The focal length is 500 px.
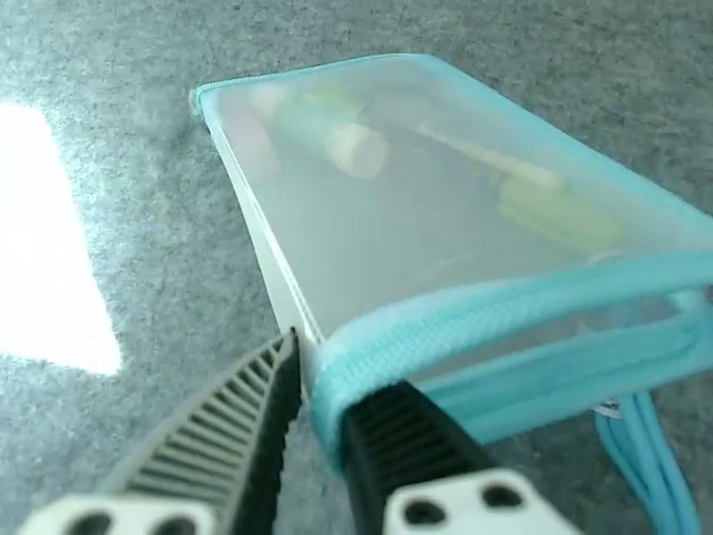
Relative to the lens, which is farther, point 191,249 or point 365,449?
point 191,249

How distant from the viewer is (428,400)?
0.101 metres

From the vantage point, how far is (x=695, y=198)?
8.46 inches

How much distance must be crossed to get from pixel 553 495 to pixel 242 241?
0.159 m

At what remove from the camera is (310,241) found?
0.601ft

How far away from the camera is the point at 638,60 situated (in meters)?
0.242

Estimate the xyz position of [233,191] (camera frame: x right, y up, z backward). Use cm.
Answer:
(-5.7, 3.7, -23.5)

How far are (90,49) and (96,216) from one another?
0.104 m

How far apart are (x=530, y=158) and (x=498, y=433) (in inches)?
4.71

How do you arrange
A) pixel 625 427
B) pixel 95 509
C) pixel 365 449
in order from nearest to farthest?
pixel 95 509 → pixel 365 449 → pixel 625 427

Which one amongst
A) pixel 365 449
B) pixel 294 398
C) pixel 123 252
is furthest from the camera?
pixel 123 252

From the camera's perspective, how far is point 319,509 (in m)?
0.181

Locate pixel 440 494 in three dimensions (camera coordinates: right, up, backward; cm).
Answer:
(1.2, -3.3, -7.3)

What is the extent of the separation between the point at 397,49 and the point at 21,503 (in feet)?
0.847

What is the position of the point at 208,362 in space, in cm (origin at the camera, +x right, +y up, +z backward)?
(-5.9, -3.7, -20.3)

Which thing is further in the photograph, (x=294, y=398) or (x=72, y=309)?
(x=72, y=309)

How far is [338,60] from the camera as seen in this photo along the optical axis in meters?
0.258

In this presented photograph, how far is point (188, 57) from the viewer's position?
0.266 m

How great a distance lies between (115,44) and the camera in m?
0.272

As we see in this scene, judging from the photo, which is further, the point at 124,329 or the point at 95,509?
the point at 124,329

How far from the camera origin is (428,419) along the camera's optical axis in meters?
0.095

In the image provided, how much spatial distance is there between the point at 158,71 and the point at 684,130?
10.11 inches

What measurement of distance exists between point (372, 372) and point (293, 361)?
2.6 cm
